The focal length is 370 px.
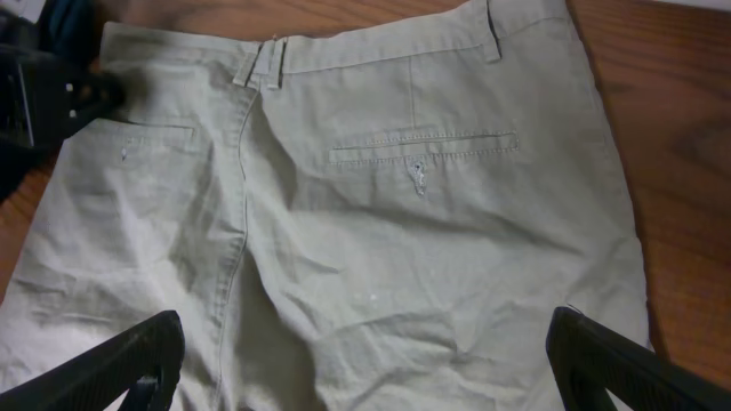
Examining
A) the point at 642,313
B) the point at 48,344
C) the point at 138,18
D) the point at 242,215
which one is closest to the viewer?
the point at 642,313

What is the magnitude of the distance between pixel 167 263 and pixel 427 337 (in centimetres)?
22.5

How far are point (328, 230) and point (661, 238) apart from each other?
0.218m

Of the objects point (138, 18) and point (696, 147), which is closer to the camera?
point (696, 147)

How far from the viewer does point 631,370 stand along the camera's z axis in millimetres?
67

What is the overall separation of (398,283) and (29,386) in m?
0.220

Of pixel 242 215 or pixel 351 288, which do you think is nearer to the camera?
pixel 351 288

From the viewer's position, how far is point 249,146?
31.4cm

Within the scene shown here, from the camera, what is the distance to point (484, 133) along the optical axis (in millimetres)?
264

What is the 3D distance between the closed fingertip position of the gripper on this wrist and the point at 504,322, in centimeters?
17.9

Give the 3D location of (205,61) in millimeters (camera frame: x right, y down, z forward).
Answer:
(-146, -133, 343)

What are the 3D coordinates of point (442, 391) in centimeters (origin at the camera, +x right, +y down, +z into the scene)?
(5.3, 12.4, 24.4)

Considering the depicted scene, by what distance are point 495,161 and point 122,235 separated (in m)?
0.325

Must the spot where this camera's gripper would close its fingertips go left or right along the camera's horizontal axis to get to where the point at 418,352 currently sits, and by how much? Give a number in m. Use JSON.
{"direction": "right", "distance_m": 0.039}

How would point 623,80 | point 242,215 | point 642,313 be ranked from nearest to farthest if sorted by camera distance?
point 642,313
point 623,80
point 242,215

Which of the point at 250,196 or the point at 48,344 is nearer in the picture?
the point at 250,196

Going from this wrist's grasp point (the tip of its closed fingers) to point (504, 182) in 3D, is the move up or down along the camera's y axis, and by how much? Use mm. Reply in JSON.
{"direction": "up", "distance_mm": 50}

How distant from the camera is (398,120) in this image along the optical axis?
11.15 inches

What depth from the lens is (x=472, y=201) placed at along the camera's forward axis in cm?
25.9

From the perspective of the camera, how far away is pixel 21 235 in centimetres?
36.7

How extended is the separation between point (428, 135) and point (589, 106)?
109mm

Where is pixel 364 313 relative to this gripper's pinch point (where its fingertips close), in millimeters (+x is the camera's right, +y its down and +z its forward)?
(2, 44, 171)

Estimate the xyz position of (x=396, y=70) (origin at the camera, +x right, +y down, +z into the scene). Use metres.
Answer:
(0.027, -0.105, 0.290)

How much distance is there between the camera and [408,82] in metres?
0.286

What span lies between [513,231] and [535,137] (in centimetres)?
6.7

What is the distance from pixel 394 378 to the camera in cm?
25.3

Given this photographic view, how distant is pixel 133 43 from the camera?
37.0cm
